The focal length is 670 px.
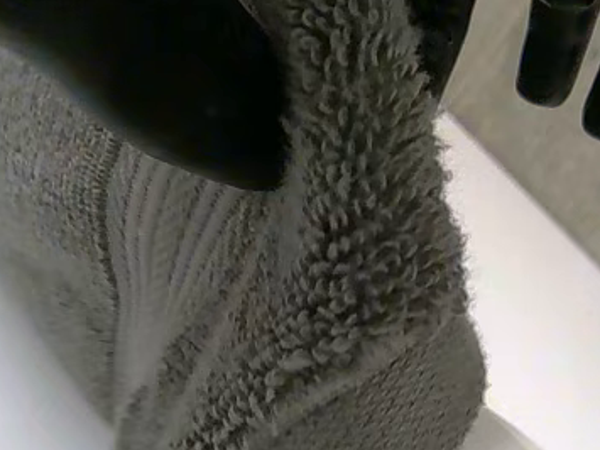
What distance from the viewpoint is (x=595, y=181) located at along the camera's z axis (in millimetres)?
679

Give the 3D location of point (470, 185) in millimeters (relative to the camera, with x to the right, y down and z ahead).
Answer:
(177, -41, 686)

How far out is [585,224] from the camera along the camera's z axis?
2.259 feet

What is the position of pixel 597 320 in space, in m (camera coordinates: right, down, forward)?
(0.283, 0.090, 0.609)

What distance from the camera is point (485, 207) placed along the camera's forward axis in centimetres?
66.6

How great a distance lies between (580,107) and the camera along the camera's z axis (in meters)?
0.685

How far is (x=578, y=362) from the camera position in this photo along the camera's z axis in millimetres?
554

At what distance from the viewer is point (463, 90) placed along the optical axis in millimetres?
770

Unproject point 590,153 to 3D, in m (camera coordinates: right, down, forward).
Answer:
(0.302, -0.075, 0.679)

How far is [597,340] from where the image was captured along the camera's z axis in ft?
1.926

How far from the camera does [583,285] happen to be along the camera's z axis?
25.29 inches

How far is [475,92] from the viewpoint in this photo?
2.495 feet
